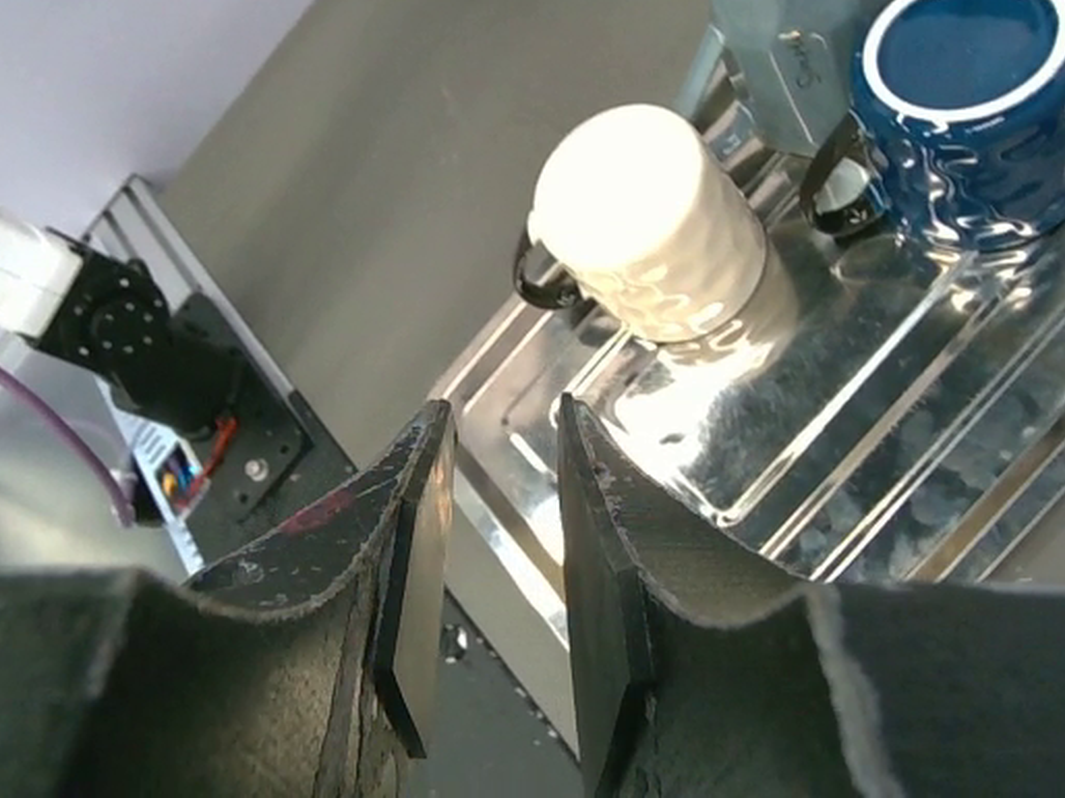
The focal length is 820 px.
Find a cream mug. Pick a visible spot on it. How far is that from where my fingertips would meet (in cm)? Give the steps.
Where the fingertips would meet: at (505, 417), depth ≈ 14.9 cm
Cream mug: at (647, 226), depth ≈ 33.8 cm
Forward = object depth - fingertip depth = 33.8 - 14.9 = 18.9 cm
Right of the fingertips ≈ 5.4 cm
Down from the fingertips ≈ -5.4 cm
Total distance = √(forward² + right² + down²) = √(18.9² + 5.4² + (-5.4)²) = 20.4 cm
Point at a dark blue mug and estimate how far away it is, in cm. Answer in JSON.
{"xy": [970, 125], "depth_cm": 28.6}
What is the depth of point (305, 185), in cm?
62.3
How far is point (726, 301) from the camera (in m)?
0.383
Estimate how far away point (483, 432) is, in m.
0.447
